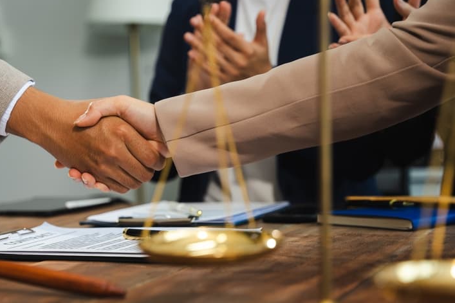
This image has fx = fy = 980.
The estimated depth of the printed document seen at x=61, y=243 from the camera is 96.2 cm.
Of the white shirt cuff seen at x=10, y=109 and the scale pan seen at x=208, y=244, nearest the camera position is the scale pan.
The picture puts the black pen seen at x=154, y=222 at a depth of 112.7 cm.
